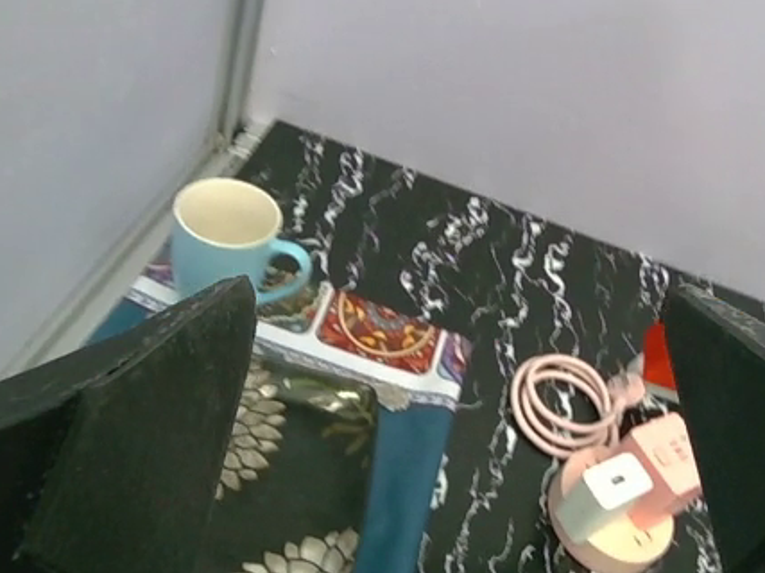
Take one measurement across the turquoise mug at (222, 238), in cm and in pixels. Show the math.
Actual size ≈ 9.6 cm
Endpoints: (173, 234), (299, 246)
Apparent size = √((299 - 173)² + (246 - 234)²) = 127 px
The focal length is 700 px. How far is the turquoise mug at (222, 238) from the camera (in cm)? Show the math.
Depth = focal length · actual size / apparent size = 700 · 9.6 / 127 = 52.9 cm
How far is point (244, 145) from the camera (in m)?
0.811
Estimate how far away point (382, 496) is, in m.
0.527
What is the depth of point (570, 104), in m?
0.797
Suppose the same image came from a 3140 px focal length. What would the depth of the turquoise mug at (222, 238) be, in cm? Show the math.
Depth = focal length · actual size / apparent size = 3140 · 9.6 / 127 = 237.4 cm
